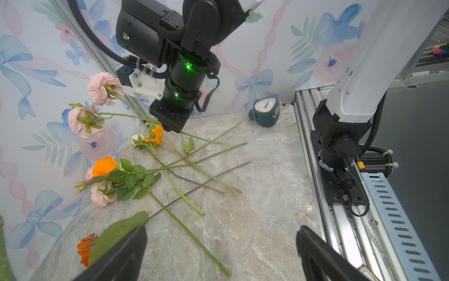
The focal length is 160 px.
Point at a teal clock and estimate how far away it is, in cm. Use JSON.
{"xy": [264, 112], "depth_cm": 48.9}
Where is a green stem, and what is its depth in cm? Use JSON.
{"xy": [190, 234], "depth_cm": 36.1}
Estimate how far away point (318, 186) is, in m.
0.357
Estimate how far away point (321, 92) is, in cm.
55.1
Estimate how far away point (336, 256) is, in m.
0.070
